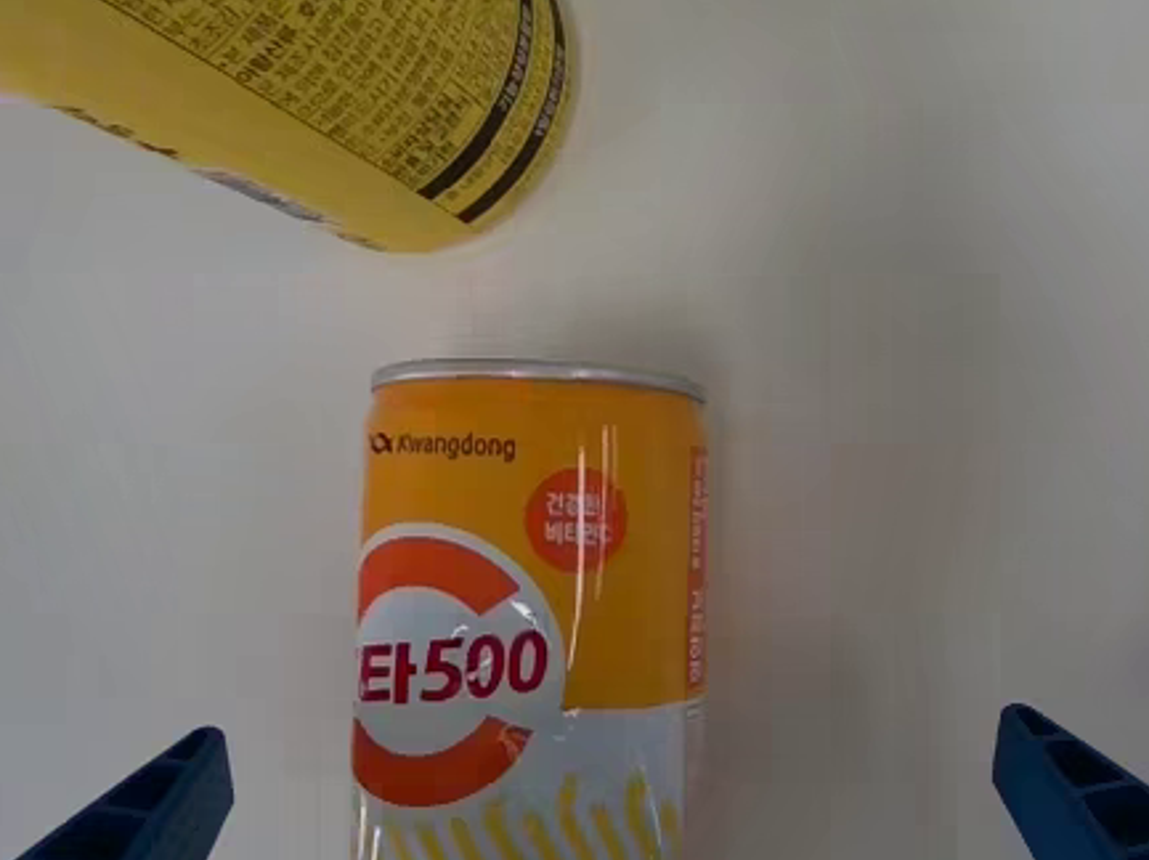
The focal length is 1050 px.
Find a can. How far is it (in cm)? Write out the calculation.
Pixel: (529, 816)
Endpoints: (353, 823), (682, 837)
Size in the image = sqrt((682 - 353)^2 + (837 - 823)^2) = 329 px
True size: about 4.5 cm
Distance from the camera = focal length * true size / size in the image = 1050 * 4.5 / 329 = 14.4 cm
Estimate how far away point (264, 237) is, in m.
0.219
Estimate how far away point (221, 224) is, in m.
0.223
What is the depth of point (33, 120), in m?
0.246
